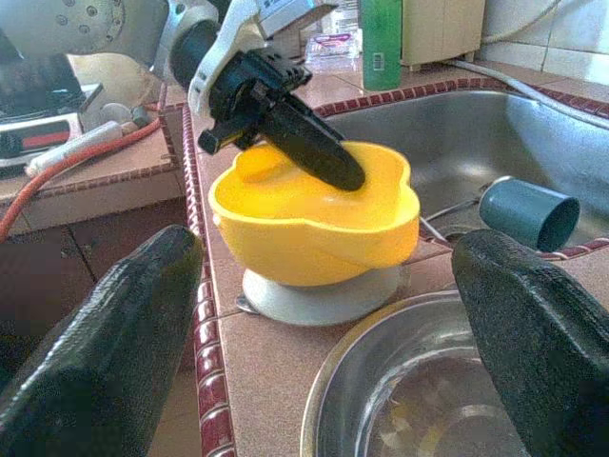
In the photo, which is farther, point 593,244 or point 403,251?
point 593,244

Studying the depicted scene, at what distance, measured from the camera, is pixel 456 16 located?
0.626m

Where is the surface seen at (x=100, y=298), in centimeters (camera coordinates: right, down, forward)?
(-3.5, 1.3, 6.6)

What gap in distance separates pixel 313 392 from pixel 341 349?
0.023m

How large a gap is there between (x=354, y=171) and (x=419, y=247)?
7.7cm

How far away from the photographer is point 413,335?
0.613 feet

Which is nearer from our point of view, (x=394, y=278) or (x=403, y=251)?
(x=403, y=251)

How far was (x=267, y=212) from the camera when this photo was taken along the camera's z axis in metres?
0.243

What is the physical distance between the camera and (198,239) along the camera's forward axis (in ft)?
0.310

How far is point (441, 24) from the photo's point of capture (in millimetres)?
624

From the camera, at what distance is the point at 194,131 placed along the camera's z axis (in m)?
0.543

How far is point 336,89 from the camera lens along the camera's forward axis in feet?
2.163

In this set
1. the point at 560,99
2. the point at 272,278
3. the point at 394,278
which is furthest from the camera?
the point at 560,99

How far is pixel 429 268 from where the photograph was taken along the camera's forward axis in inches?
9.86

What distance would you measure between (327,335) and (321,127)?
128 millimetres

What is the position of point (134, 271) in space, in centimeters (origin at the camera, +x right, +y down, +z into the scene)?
(-3.3, 0.9, 7.3)

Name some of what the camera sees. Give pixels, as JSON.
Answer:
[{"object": "yellow bowl", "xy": [313, 223]}]
